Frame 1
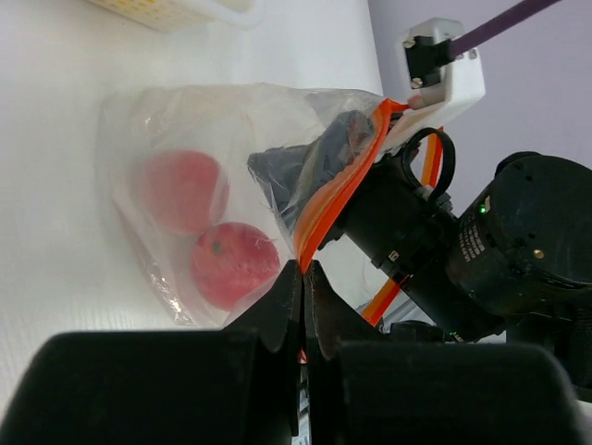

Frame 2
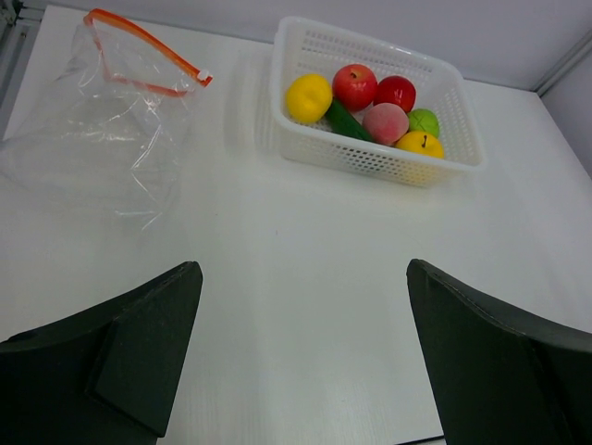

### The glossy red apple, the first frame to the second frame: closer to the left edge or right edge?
right edge

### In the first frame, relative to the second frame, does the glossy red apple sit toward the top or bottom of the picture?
bottom

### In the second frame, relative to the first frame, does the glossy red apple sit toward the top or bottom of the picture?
top

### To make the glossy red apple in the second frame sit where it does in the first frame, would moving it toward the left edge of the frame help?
yes

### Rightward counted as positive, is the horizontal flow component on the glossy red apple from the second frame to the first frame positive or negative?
negative

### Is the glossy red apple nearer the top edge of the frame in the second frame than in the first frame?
yes

